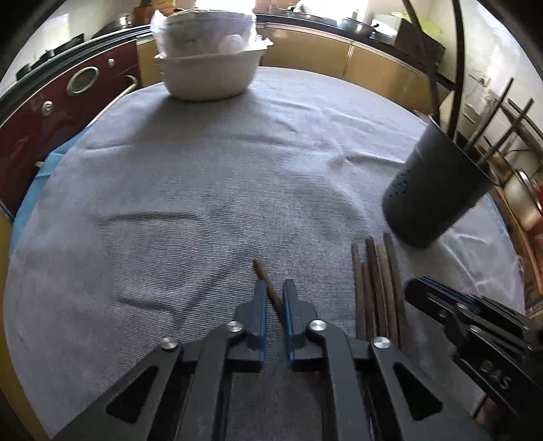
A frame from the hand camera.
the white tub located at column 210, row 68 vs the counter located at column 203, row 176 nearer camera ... counter
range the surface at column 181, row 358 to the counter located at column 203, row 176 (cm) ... 14.8
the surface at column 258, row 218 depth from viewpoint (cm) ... 15.6
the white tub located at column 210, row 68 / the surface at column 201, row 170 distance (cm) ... 15.9
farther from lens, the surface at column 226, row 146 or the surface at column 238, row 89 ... surface at column 238, row 89
